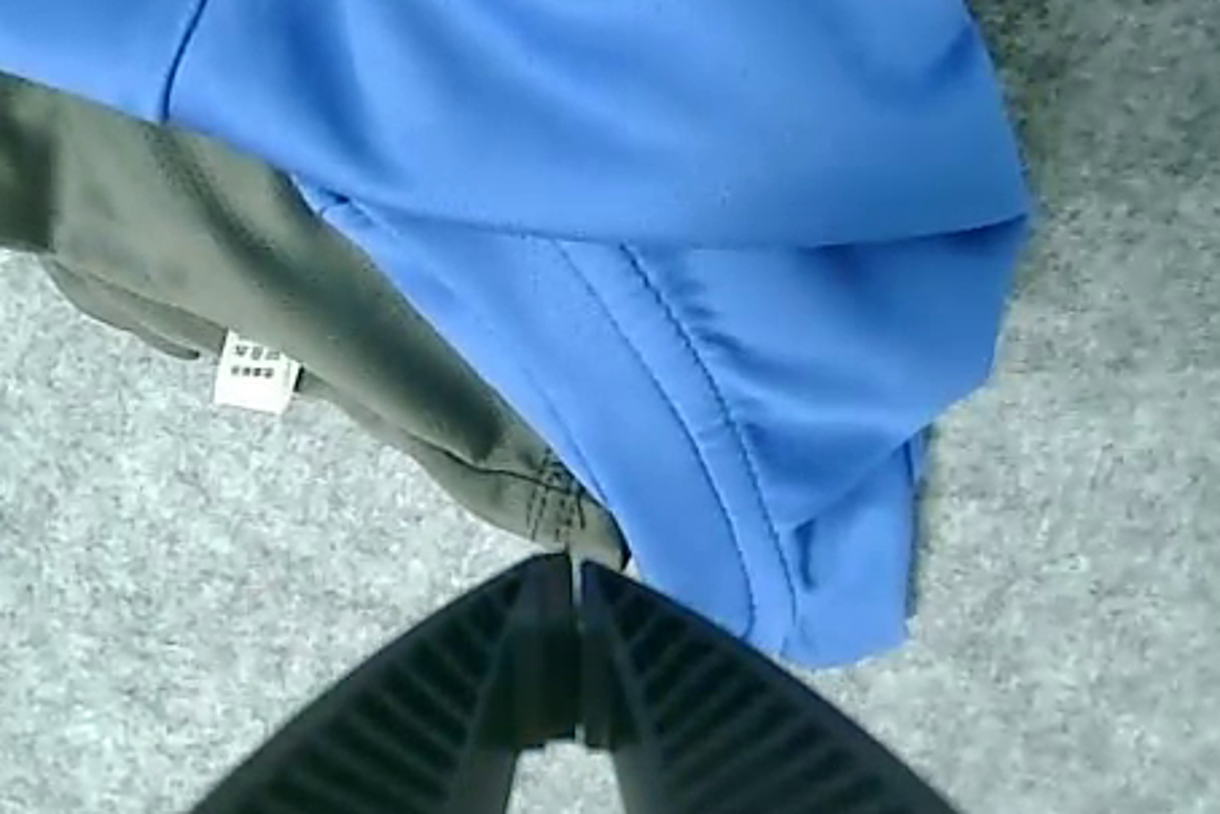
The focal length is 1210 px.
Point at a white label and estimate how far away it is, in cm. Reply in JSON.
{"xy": [262, 377], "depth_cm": 22.6}
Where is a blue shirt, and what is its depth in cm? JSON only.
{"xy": [600, 33], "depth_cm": 15.1}
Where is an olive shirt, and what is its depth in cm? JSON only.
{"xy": [116, 248], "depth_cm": 21.7}
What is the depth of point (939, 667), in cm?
24.0
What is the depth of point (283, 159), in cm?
16.7
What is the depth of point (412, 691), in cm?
10.6
